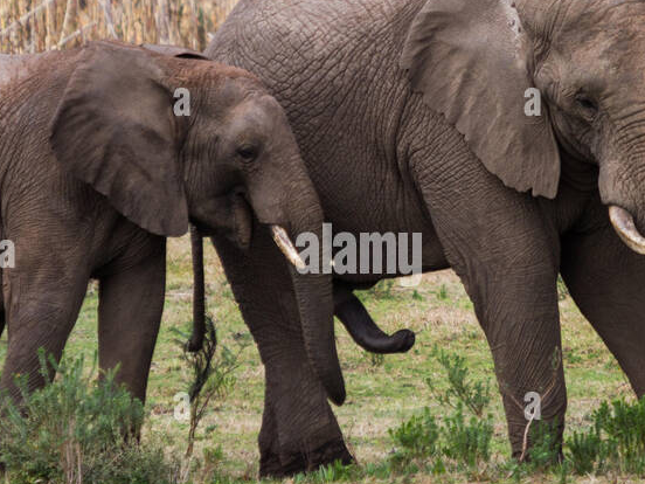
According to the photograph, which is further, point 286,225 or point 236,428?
point 236,428

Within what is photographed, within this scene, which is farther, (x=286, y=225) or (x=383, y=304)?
(x=383, y=304)

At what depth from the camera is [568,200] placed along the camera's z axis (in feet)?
66.4

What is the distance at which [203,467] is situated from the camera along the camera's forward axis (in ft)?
70.6

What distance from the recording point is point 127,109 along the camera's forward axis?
67.1 feet

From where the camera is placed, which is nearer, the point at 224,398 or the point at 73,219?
the point at 73,219

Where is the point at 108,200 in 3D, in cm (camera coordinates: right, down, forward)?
(-107, -21, 2069)

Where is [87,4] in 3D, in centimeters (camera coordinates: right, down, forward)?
(-278, -280, 4889)

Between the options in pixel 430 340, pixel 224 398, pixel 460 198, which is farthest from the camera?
pixel 430 340

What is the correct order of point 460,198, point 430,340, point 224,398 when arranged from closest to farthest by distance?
point 460,198, point 224,398, point 430,340

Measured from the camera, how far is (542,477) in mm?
18805

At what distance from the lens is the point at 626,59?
1879cm

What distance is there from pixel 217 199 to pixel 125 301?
2.29 feet

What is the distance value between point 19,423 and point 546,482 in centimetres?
243

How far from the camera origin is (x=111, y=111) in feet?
67.0

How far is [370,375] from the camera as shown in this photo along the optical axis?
28.2 m

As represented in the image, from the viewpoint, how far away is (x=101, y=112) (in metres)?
20.4

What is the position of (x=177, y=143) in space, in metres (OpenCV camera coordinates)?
(-0.73, -0.49, 20.75)

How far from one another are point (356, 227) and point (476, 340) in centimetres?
824

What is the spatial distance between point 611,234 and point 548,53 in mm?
1333

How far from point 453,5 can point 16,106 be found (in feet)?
8.15

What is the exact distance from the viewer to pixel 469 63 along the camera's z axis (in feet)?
66.3

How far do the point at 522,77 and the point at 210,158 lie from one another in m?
1.82
